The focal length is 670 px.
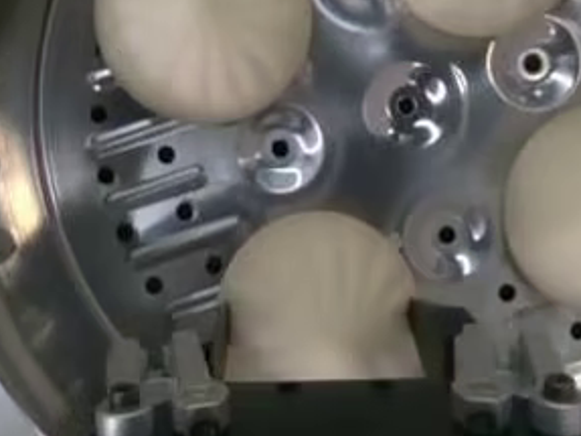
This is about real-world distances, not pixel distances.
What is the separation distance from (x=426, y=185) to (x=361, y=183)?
24 mm

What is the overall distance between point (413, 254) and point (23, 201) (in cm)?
13.9

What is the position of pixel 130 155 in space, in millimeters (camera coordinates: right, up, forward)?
(-58, 23, 246)

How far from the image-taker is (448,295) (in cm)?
24.7

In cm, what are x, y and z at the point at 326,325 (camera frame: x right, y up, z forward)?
(1.3, -3.7, 23.8)

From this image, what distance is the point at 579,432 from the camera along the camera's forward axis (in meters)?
0.144

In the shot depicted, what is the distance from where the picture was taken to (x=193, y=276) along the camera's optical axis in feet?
0.822

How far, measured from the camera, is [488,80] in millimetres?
239

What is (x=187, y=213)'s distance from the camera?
0.250 metres

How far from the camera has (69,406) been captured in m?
0.201

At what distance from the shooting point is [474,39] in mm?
235

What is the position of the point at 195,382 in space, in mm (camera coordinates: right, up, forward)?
(-22, -37, 157)

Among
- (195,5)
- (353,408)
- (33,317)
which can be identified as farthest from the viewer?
(33,317)

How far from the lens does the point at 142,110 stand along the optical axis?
0.245 metres

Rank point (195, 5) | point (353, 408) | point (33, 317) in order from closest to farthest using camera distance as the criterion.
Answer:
point (353, 408) → point (195, 5) → point (33, 317)

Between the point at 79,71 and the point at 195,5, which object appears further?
the point at 79,71

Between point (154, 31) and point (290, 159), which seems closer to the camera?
point (154, 31)

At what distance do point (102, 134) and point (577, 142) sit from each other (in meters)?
0.164

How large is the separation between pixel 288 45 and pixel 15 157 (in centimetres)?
10.2

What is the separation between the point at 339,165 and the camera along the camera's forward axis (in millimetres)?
244

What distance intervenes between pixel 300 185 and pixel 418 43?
67 millimetres

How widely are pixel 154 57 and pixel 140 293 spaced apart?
0.293 feet

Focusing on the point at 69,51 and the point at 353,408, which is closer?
the point at 353,408
